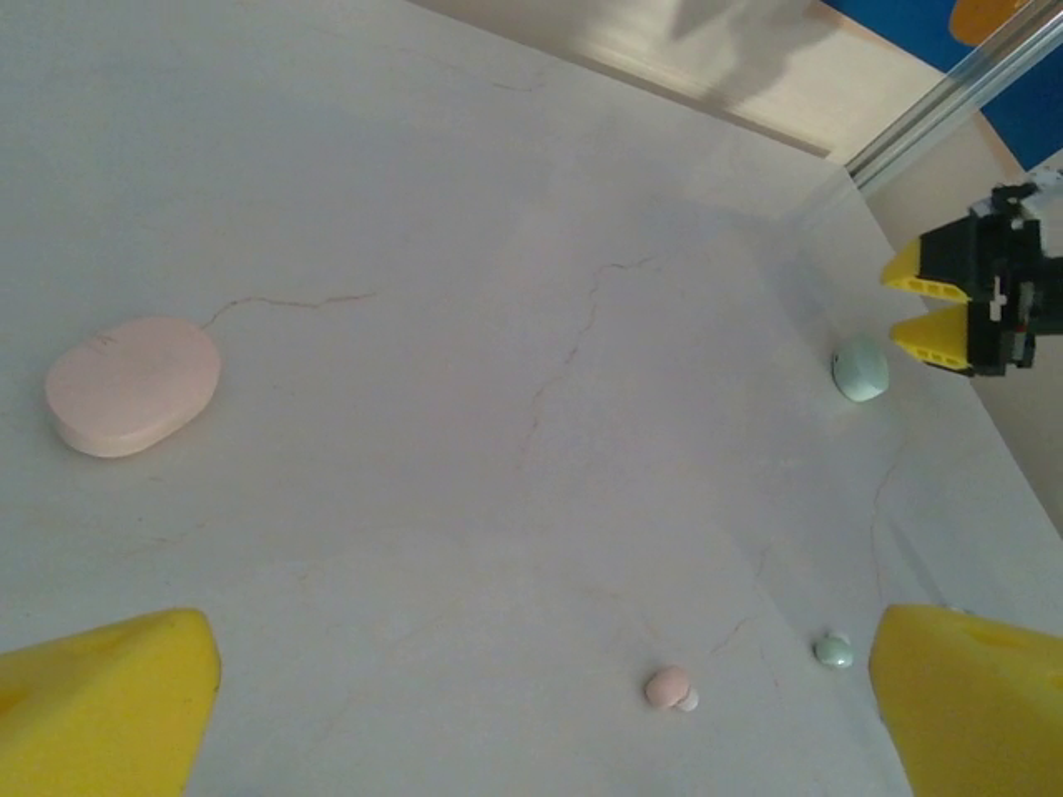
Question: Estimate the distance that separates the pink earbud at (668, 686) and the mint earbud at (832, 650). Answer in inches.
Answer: 5.1in

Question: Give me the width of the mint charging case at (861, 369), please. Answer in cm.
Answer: 4.8cm

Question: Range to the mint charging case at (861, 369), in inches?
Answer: 20.4in

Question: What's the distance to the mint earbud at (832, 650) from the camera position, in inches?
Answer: 14.5in

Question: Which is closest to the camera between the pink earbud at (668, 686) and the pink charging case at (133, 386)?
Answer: the pink charging case

